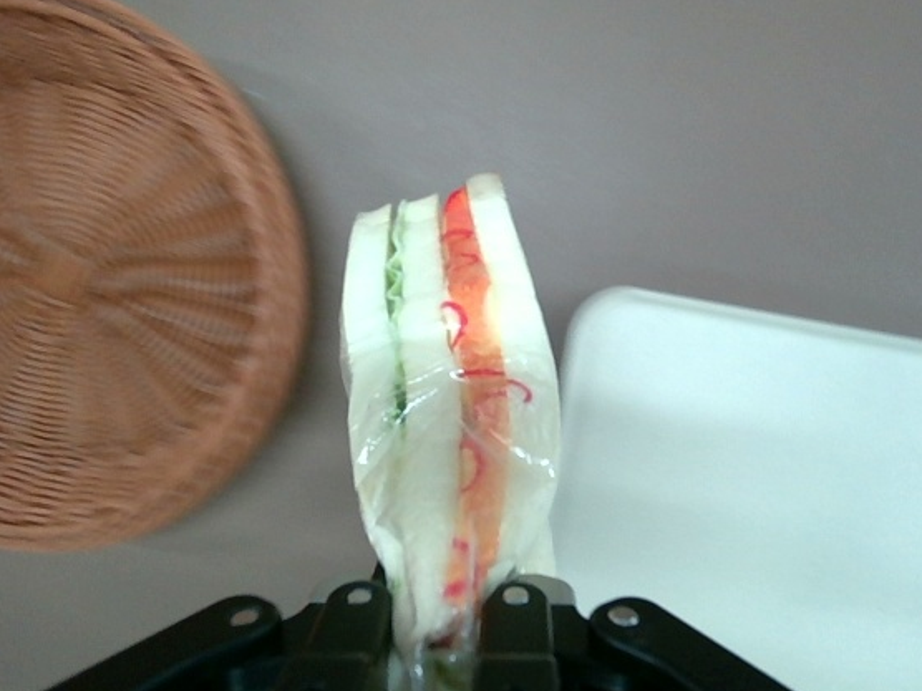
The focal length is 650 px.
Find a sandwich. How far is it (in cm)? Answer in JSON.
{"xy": [446, 415], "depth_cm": 14.9}
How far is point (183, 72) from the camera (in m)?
0.313
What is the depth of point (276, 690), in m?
0.086
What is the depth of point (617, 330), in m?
0.387
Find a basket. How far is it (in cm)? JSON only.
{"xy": [113, 282], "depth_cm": 36.9}
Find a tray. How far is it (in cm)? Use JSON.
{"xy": [798, 514], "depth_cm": 39.9}
